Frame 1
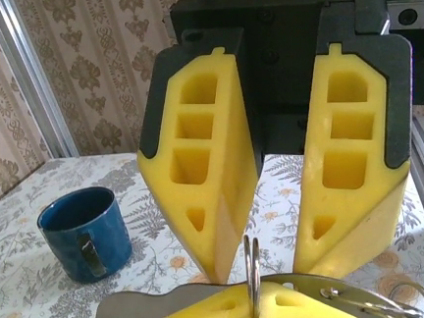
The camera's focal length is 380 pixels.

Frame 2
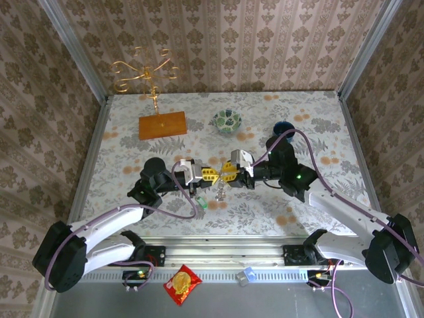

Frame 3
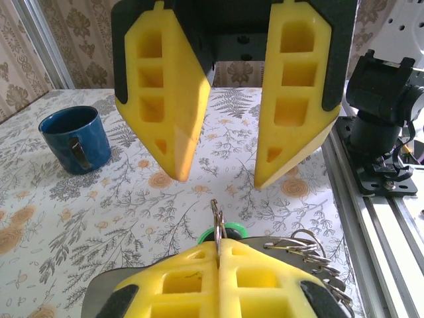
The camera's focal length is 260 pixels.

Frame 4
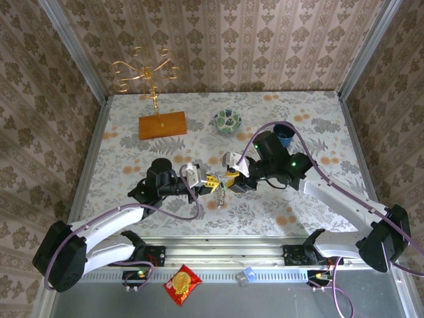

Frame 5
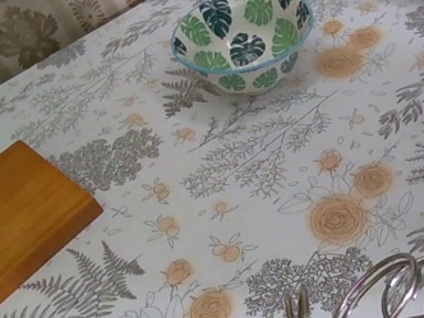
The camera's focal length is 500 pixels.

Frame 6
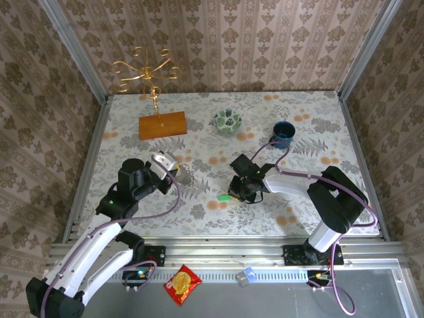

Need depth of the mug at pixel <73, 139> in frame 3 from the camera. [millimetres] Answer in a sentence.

It's 374 millimeters away.

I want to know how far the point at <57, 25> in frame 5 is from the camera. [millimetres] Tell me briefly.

Approximately 598 millimeters.

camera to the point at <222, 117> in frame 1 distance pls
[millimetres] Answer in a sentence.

The depth is 104 millimeters.

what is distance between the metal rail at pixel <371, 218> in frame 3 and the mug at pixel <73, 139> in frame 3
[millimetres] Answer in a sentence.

I get 419 millimeters.

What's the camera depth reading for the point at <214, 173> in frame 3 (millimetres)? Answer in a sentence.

It's 409 millimeters away.

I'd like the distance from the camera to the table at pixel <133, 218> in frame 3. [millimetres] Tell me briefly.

Around 349 millimeters.

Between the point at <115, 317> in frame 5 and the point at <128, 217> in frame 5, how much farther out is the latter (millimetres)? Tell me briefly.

56 millimeters.

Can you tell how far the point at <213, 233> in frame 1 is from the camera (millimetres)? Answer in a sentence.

That's 94 millimeters.

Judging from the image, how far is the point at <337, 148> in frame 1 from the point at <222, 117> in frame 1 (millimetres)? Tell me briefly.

Close to 32 millimeters.

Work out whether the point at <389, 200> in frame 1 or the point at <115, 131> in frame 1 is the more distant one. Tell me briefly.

The point at <115, 131> in frame 1, I'd say.

